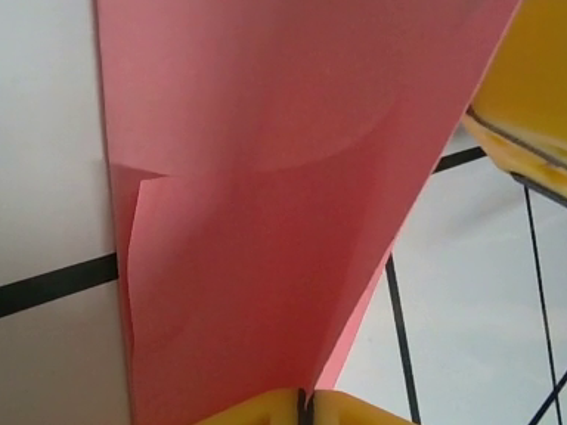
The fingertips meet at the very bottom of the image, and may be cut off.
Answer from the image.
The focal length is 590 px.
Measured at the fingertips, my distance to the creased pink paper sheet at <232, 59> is 6.2 cm.
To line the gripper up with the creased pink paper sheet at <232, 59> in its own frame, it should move 1.3 cm to the left and 5.0 cm up.
